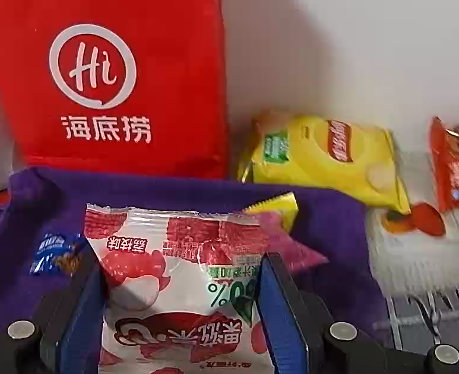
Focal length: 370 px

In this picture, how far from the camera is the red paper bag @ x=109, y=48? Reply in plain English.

The camera is 27.7 centimetres from the red paper bag @ x=109, y=48.

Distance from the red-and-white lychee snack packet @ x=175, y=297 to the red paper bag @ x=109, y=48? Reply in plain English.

Just about 24.0 centimetres.

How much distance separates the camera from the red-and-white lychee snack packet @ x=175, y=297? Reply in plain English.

About 10.8 centimetres from the camera.

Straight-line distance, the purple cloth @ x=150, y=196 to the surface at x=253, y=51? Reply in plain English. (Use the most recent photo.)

Approximately 19.1 centimetres.

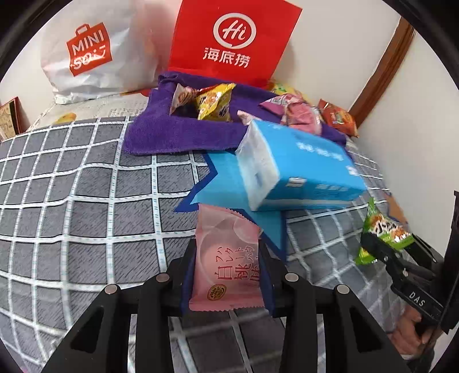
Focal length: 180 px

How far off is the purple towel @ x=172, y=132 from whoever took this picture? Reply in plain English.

Its depth is about 17.3 centimetres.

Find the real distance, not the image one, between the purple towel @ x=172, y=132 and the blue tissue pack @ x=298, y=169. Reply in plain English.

About 13.2 centimetres, straight-line.

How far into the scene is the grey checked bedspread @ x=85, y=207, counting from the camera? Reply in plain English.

12.2 centimetres, roughly.

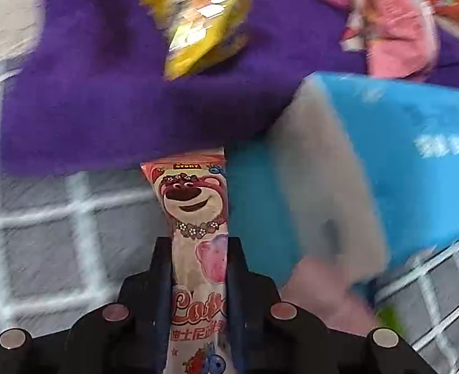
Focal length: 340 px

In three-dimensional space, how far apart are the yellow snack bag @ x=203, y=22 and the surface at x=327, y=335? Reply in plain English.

About 13.1 centimetres apart.

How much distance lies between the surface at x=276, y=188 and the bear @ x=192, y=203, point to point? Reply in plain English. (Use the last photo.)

About 5.8 centimetres apart.

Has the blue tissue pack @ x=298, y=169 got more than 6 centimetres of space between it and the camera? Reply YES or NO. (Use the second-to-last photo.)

YES.

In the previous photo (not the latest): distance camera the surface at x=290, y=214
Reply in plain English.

Depth: 18.5 centimetres.

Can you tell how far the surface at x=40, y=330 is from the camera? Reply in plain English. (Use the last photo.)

The camera is 10.9 centimetres from the surface at x=40, y=330.

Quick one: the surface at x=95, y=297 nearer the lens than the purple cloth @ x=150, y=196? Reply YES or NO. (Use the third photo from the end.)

YES.

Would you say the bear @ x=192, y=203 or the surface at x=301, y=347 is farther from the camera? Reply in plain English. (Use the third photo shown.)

Probably the bear @ x=192, y=203.

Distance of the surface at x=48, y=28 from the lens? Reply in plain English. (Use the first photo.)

That's 26.3 centimetres.

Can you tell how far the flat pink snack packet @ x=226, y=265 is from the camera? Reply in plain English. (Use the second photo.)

Somewhere near 10.1 centimetres.

